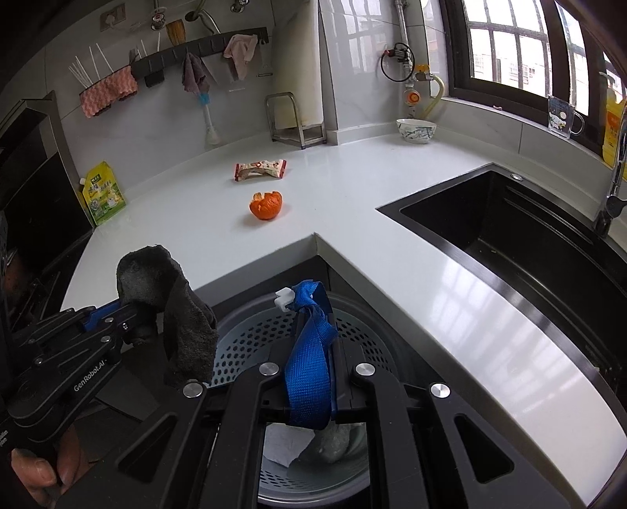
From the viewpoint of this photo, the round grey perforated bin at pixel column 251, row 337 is 13.3in away.
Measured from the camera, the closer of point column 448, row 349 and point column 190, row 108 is point column 448, row 349.
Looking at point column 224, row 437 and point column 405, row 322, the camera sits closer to point column 224, row 437.
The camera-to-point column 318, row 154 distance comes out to 21.8in.
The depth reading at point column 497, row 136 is 17.3in.
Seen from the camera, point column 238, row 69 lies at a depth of 19.6in.
